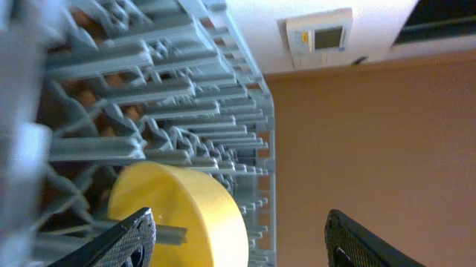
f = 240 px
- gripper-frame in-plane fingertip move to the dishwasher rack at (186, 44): 6.2 cm to the left, then 4.7 cm up
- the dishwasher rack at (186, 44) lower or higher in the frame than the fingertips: higher
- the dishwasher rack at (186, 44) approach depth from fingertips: 23.8 cm
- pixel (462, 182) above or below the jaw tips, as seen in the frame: above
